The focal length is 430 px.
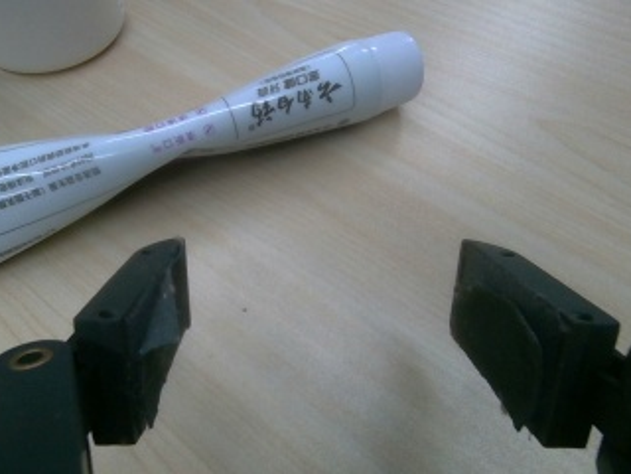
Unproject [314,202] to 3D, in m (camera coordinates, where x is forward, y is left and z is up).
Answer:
(0.154, 0.001, 0.012)

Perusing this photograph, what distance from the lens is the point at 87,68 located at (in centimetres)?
18.5

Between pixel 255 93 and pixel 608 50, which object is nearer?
pixel 255 93

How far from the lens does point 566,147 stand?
0.573 feet

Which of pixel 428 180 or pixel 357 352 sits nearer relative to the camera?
pixel 357 352

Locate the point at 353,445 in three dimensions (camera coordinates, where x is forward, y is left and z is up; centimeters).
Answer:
(11.5, -1.0, -5.6)

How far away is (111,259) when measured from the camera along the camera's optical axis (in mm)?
138

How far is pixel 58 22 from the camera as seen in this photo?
0.164 meters

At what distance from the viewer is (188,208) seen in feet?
0.492

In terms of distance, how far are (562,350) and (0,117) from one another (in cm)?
20.7

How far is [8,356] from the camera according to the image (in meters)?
0.061

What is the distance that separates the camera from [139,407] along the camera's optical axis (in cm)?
6.6

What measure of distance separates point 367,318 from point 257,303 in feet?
0.113

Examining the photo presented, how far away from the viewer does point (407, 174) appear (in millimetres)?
163

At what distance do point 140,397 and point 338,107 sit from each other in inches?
4.57

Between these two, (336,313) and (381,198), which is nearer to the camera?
(336,313)

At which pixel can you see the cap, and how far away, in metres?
(395, 72), 0.156 metres
